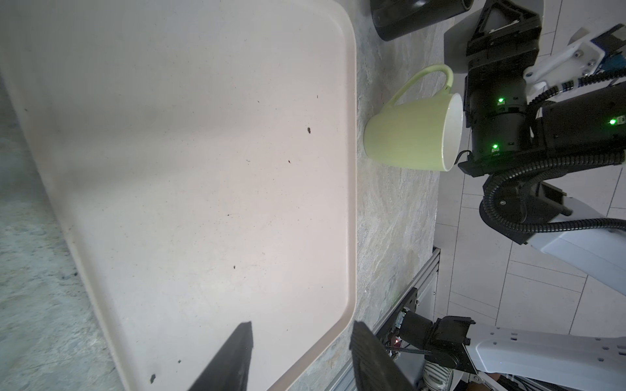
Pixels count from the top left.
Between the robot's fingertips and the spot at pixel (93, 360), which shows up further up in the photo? the robot's fingertips
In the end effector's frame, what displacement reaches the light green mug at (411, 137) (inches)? right by 5.3, up by 1.6, forward by 8.1
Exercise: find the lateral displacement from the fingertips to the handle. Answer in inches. right by 5.7
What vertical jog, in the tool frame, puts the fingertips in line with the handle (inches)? up by 3.8
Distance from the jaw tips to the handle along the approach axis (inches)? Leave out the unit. 10.3
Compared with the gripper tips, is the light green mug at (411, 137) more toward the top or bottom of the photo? top
